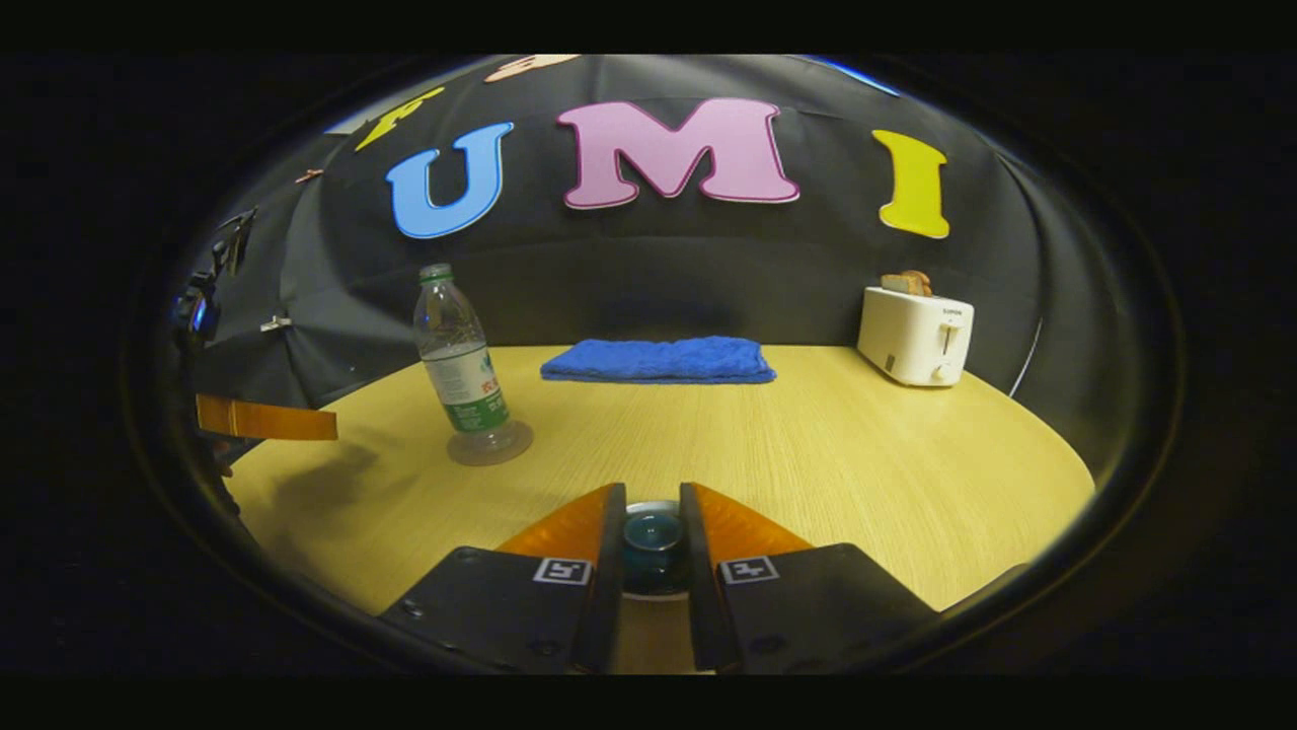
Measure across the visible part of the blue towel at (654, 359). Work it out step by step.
Actual size ≈ 35.1 cm
Opposite edges: (552, 359), (763, 359)
Size in the image = 763 − 552 = 211 px
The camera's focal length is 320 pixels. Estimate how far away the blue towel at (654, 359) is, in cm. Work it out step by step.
Distance = focal length × actual size ÷ size in the image = 320 × 35.1 ÷ 211 = 53.2 cm
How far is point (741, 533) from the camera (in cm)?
9.3
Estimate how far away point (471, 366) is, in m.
0.274
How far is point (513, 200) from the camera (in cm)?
49.5
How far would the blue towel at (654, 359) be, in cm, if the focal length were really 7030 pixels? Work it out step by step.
Distance = focal length × actual size ÷ size in the image = 7030 × 35.1 ÷ 211 = 1169.4 cm
